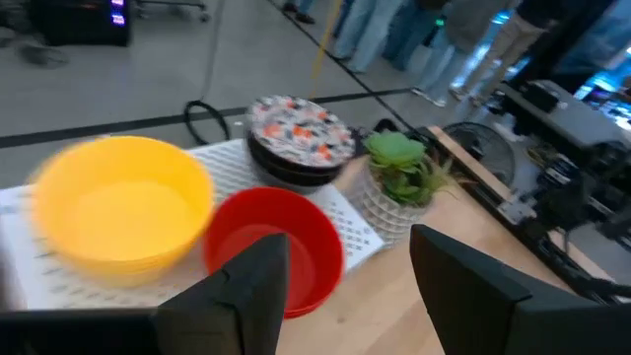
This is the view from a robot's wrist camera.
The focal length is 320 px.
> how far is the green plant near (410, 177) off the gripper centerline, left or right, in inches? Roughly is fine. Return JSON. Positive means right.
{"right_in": 5}
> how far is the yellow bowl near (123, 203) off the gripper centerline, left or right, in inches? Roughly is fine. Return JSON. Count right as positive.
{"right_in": -7}
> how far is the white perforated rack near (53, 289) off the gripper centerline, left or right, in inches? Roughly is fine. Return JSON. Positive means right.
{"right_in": -8}
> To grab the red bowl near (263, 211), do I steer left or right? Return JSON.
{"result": "left"}
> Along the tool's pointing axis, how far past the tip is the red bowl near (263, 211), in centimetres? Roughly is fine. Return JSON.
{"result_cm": 18}
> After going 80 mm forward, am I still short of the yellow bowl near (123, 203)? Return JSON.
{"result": true}
